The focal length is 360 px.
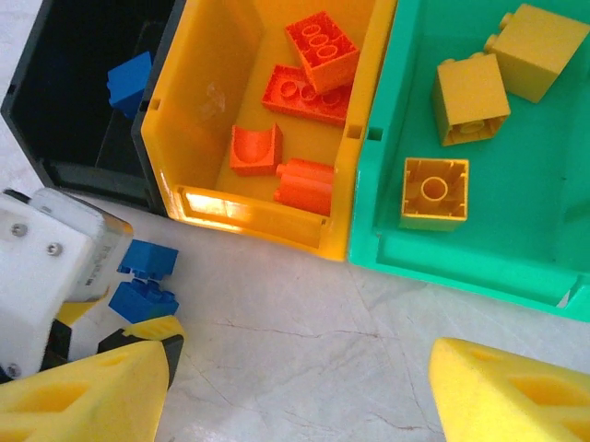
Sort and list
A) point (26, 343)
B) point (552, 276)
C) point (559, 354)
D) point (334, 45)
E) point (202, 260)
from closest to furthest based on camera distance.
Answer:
point (26, 343)
point (552, 276)
point (559, 354)
point (334, 45)
point (202, 260)

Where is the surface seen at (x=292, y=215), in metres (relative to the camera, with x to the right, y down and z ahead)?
(0.001, -0.004, 0.203)

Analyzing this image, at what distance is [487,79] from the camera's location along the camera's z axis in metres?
0.199

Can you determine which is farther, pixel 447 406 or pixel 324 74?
pixel 324 74

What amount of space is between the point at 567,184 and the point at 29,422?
0.837 ft

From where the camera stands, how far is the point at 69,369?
7.4 centimetres

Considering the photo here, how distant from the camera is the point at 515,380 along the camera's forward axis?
68 mm

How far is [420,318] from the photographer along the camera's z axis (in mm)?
218

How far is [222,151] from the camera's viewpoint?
261 millimetres

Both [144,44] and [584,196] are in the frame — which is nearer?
[584,196]

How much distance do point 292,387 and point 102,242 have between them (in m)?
0.148

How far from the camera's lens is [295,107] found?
9.74 inches

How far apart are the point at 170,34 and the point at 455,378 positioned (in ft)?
0.734

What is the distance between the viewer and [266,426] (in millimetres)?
230

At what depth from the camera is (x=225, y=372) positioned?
0.244 meters

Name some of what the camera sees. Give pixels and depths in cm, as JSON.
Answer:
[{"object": "green container", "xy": [442, 258], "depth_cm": 18.2}, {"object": "yellow-orange container", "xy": [267, 221], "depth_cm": 21.2}, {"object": "blue lego", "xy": [129, 83], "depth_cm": 27.1}]

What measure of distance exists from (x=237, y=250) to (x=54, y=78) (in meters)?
0.182

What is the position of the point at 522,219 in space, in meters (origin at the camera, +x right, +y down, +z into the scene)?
(0.136, -0.002, 0.211)
